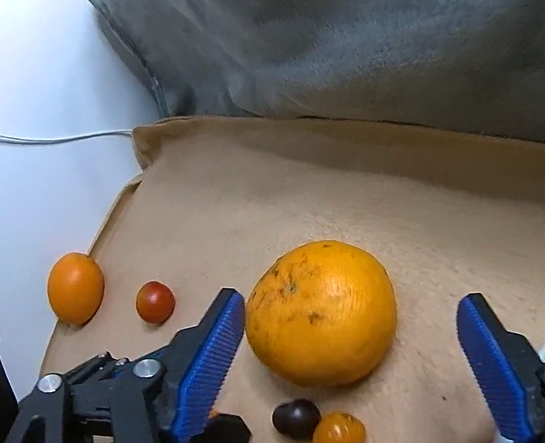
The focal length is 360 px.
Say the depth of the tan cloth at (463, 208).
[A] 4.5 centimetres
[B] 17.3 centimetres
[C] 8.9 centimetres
[B]
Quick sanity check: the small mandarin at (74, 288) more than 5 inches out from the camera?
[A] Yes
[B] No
[A]
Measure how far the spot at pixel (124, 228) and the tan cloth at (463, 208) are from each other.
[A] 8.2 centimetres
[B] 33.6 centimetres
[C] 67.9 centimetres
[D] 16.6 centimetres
[B]
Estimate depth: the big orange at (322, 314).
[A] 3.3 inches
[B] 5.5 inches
[B]
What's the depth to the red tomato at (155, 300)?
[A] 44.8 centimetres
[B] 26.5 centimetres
[B]
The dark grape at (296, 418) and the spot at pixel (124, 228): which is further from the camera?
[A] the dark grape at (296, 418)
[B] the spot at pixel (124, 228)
[B]
